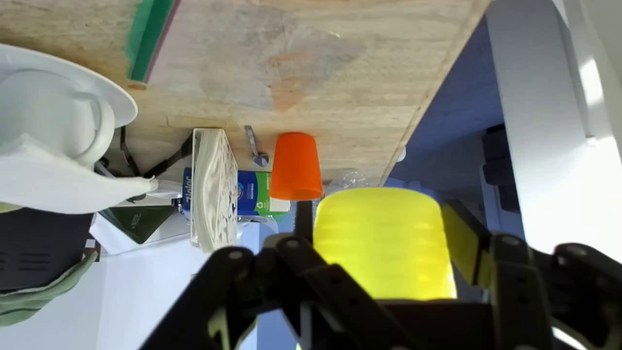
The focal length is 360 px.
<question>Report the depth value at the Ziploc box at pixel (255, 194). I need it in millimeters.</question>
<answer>674 millimeters from the camera.</answer>
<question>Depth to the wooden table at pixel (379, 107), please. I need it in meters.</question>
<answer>It's about 0.427 meters away.</answer>
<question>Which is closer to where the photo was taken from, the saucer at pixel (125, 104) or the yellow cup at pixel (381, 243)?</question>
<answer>The yellow cup, it seems.</answer>
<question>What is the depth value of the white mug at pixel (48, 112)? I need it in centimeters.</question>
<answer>I'd say 31.1 centimeters.</answer>
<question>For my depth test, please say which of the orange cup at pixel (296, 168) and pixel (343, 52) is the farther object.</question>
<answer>The orange cup at pixel (296, 168) is deeper.</answer>
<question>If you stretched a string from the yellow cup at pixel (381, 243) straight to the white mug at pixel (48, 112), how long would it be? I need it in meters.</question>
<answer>About 0.320 meters, straight-line.</answer>
